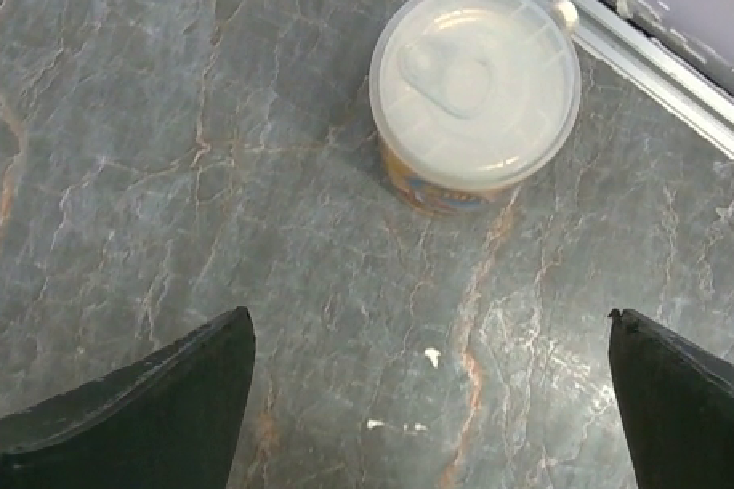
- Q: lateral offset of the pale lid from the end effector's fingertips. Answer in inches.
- 0.5 in to the right to line up with the pale lid.
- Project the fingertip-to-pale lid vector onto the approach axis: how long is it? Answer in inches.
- It's 3.4 in.
